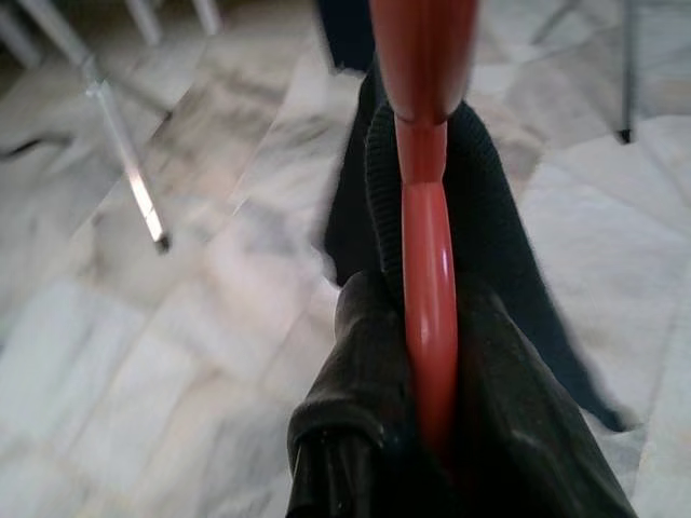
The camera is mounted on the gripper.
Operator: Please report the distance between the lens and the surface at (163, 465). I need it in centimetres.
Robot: 73.0 cm
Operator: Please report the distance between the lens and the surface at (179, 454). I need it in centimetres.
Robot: 73.6 cm
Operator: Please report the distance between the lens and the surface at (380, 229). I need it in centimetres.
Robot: 8.3 cm
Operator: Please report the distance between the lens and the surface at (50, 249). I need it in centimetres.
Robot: 99.0 cm
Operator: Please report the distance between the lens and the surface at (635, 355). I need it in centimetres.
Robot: 74.4 cm
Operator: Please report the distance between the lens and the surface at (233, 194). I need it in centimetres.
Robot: 101.7 cm
